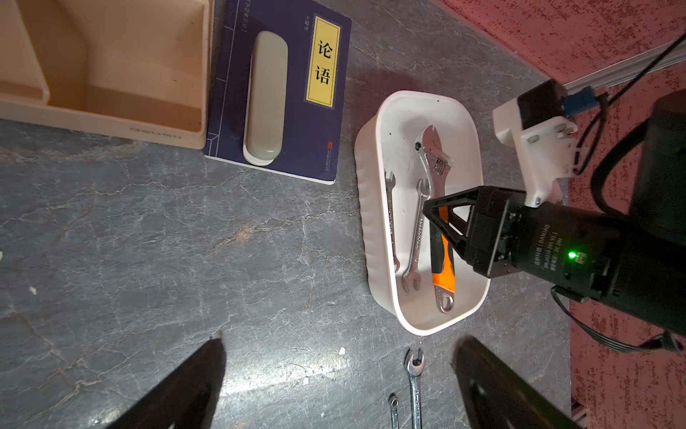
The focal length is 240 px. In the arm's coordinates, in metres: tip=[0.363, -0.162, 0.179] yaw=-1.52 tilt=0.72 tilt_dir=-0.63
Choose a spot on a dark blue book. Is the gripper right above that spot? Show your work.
Dark blue book: pixel (313, 29)
Going straight down, the gripper lands at: (260, 277)
Gap right in the picture ≈ 0.049 m
Gap up in the picture ≈ 0.254 m
Picture right, in the arm's axes = (cos(yaw), sin(yaw)) = (cos(-1.52), sin(-1.52)) = (0.051, -0.999)
Picture up, in the arm's axes = (-sin(yaw), cos(yaw)) = (0.999, 0.051)
Move = gap right · picture right + gap up · picture up = 0.049 · (0.051, -0.999) + 0.254 · (0.999, 0.051) = (0.256, -0.036) m
Goal = tip + move = (0.363, -0.162) + (0.256, -0.036) = (0.619, -0.198) m
Distance to move = √(0.256² + (-0.036)²) = 0.259 m
Lined up (within 0.02 m)? 0.259 ≥ 0.02, so no
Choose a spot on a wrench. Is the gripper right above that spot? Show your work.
Wrench: pixel (411, 277)
Going straight down, the gripper lands at: (260, 277)
Gap right in the picture ≈ 0.193 m
Gap up in the picture ≈ -0.017 m
Picture right, in the arm's axes = (cos(yaw), sin(yaw)) = (cos(-1.52), sin(-1.52)) = (0.051, -0.999)
Picture up, in the arm's axes = (-sin(yaw), cos(yaw)) = (0.999, 0.051)
Move = gap right · picture right + gap up · picture up = 0.193 · (0.051, -0.999) + (-0.017) · (0.999, 0.051) = (-0.007, -0.194) m
Goal = tip + move = (0.363, -0.162) + (-0.007, -0.194) = (0.356, -0.356) m
Distance to move = √((-0.007)² + (-0.194)²) = 0.194 m
Lined up (within 0.02 m)? 0.194 ≥ 0.02, so no
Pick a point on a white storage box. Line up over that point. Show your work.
White storage box: pixel (411, 111)
Going straight down, the gripper lands at: (260, 277)
Gap right in the picture ≈ 0.165 m
Gap up in the picture ≈ 0.180 m
Picture right, in the arm's axes = (cos(yaw), sin(yaw)) = (cos(-1.52), sin(-1.52)) = (0.051, -0.999)
Picture up, in the arm's axes = (-sin(yaw), cos(yaw)) = (0.999, 0.051)
Move = gap right · picture right + gap up · picture up = 0.165 · (0.051, -0.999) + 0.180 · (0.999, 0.051) = (0.188, -0.156) m
Goal = tip + move = (0.363, -0.162) + (0.188, -0.156) = (0.551, -0.318) m
Distance to move = √(0.188² + (-0.156)²) = 0.244 m
Already lined up (within 0.02 m)? 0.244 ≥ 0.02, so no
